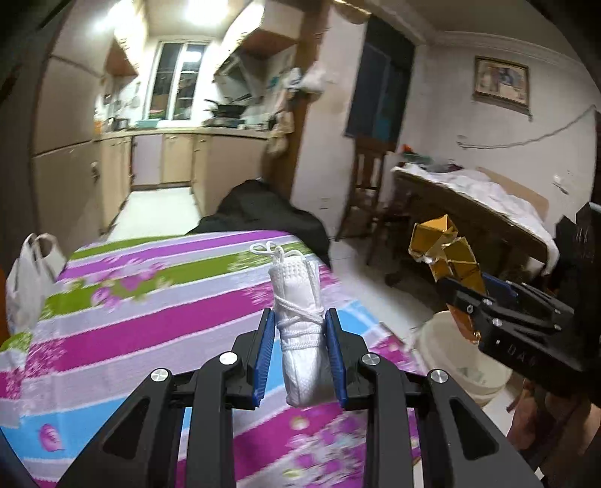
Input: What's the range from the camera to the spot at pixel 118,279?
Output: 0.31 m from the camera.
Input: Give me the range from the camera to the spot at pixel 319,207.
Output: The depth is 1.77 m.
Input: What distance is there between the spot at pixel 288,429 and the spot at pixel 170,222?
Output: Somewhere around 1.96 m.
